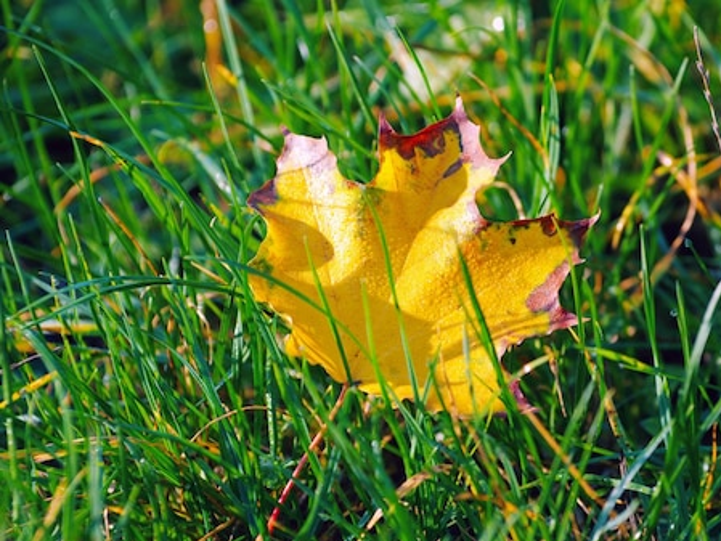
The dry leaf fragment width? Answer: around 0.090 metres
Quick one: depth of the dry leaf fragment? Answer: around 0.415 metres
